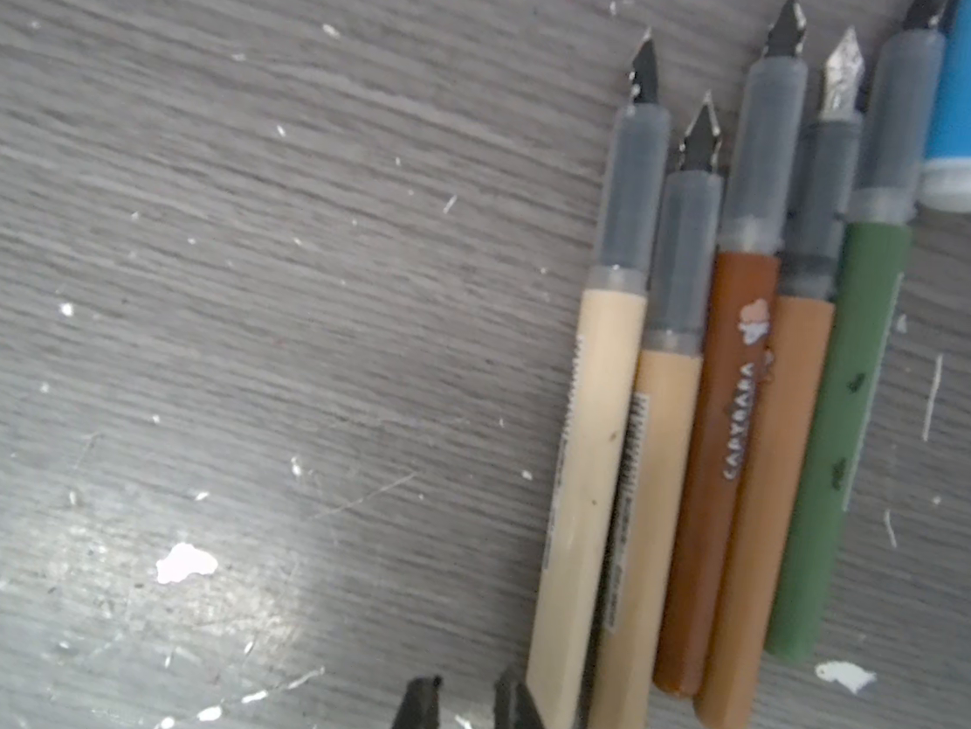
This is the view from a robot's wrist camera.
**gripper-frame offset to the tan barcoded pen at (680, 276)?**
0.039 m to the right; 0.054 m up; 0.040 m forward

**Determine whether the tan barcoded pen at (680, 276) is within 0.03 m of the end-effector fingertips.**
no

